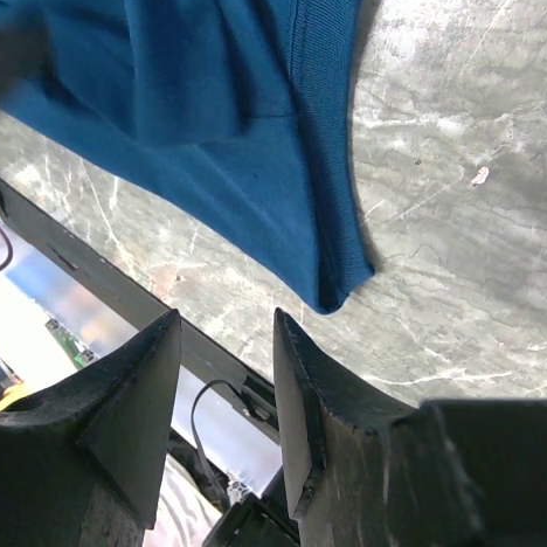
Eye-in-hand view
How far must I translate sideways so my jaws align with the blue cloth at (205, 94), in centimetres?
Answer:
1 centimetre left
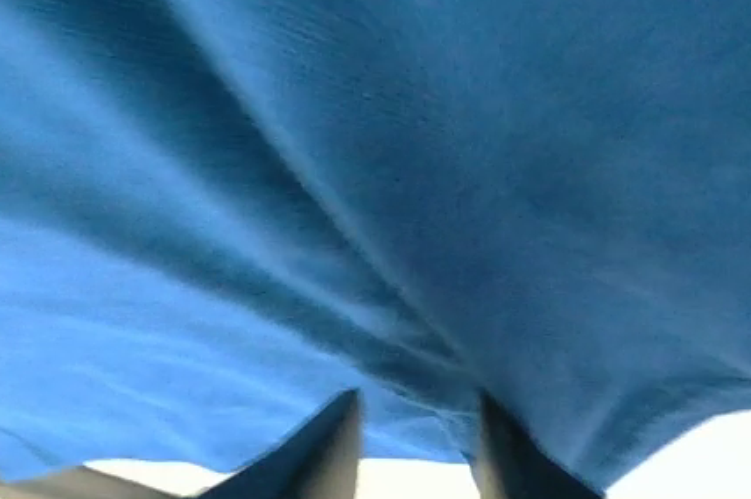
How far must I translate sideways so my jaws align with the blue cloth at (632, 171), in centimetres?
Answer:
3 centimetres right
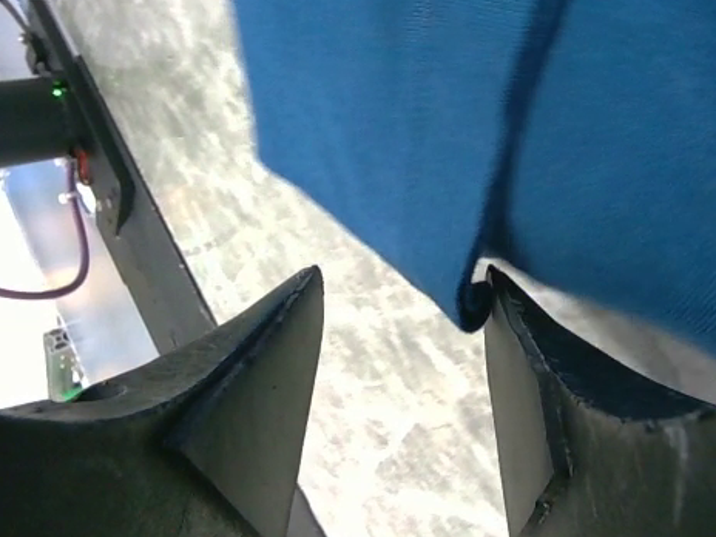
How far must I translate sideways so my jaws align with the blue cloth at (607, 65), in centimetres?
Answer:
3 centimetres right
